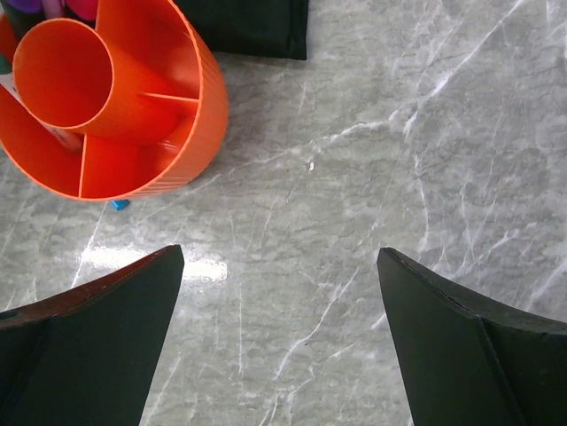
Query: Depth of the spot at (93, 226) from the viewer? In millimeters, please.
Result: 331 mm
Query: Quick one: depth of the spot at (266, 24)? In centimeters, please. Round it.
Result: 27 cm
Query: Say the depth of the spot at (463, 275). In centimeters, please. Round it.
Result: 31 cm
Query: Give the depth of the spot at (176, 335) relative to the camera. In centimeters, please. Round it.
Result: 33 cm
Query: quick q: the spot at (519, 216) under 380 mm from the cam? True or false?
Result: true
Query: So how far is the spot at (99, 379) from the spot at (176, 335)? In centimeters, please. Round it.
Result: 27 cm
